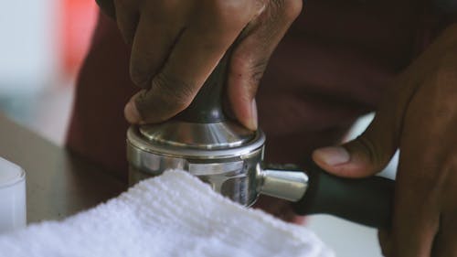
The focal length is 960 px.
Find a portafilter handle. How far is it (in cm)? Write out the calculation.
Location: (332, 194)
Edges: (260, 180), (391, 206)
Size in pixels = sqrt((391 - 260)^2 + (206 - 180)^2) = 134 px
True size ≈ 7.2 cm
Depth = focal length * true size / size in pixels = 960 * 7.2 / 134 = 51.6 cm
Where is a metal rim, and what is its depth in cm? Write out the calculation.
Location: (191, 152)
Edges: (129, 144), (260, 146)
Size in pixels = sqrt((260 - 129)^2 + (146 - 144)^2) = 131 px
True size ≈ 6.6 cm
Depth = focal length * true size / size in pixels = 960 * 6.6 / 131 = 48.4 cm
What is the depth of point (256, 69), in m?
0.52
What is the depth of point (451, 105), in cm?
56.8
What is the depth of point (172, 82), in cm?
49.3
